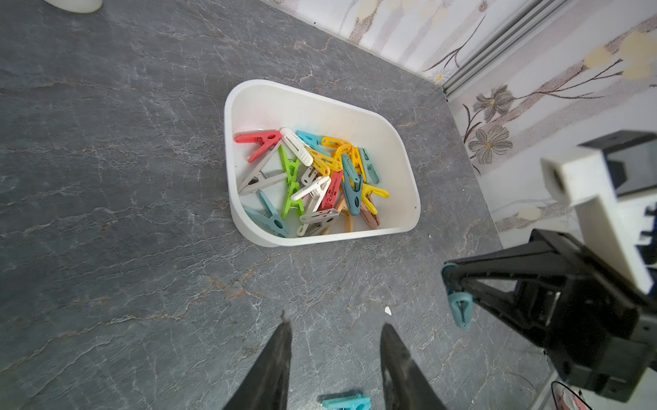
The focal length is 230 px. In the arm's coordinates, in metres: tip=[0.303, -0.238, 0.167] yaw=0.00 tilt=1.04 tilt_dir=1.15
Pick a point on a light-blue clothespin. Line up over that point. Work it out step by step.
Light-blue clothespin: pixel (272, 222)
Spot straight below the gripper: (240, 324)
Gap right in the picture ≈ 0.015 m
Gap up in the picture ≈ 0.091 m
Picture right, in the arm's axes = (cos(yaw), sin(yaw)) = (cos(0.00), sin(0.00)) = (1.000, 0.000)
Picture up, in the arm's axes = (-sin(yaw), cos(yaw)) = (0.000, 1.000)
Move = gap right × picture right + gap up × picture up = 0.015 × (1.000, 0.000) + 0.091 × (0.000, 1.000) = (0.015, 0.091) m
Target = tip + move = (0.303, -0.238) + (0.015, 0.091) = (0.318, -0.147) m
Distance to move = √(0.015² + 0.091²) = 0.092 m
Lined up already (within 0.02 m)? 0.092 ≥ 0.02, so no
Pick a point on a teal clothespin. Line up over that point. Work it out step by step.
Teal clothespin: pixel (370, 173)
Spot straight below the gripper: (240, 324)
Gap right in the picture ≈ 0.166 m
Gap up in the picture ≈ 0.201 m
Picture right, in the arm's axes = (cos(yaw), sin(yaw)) = (cos(0.00), sin(0.00)) = (1.000, 0.000)
Picture up, in the arm's axes = (-sin(yaw), cos(yaw)) = (0.000, 1.000)
Move = gap right × picture right + gap up × picture up = 0.166 × (1.000, 0.000) + 0.201 × (0.000, 1.000) = (0.166, 0.201) m
Target = tip + move = (0.303, -0.238) + (0.166, 0.201) = (0.469, -0.037) m
Distance to move = √(0.166² + 0.201²) = 0.261 m
Lined up already (within 0.02 m)? 0.261 ≥ 0.02, so no
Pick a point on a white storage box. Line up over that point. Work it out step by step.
White storage box: pixel (265, 106)
Spot straight below the gripper: (240, 324)
Gap right in the picture ≈ -0.016 m, after correcting for the viewing angle (in raw pixels, the point is right of the landing spot)
Gap up in the picture ≈ 0.206 m
Picture right, in the arm's axes = (cos(yaw), sin(yaw)) = (cos(0.00), sin(0.00)) = (1.000, 0.000)
Picture up, in the arm's axes = (-sin(yaw), cos(yaw)) = (0.000, 1.000)
Move = gap right × picture right + gap up × picture up = -0.016 × (1.000, 0.000) + 0.206 × (0.000, 1.000) = (-0.016, 0.206) m
Target = tip + move = (0.303, -0.238) + (-0.016, 0.206) = (0.287, -0.032) m
Distance to move = √((-0.016)² + 0.206²) = 0.207 m
Lined up already (within 0.02 m)? 0.207 ≥ 0.02, so no
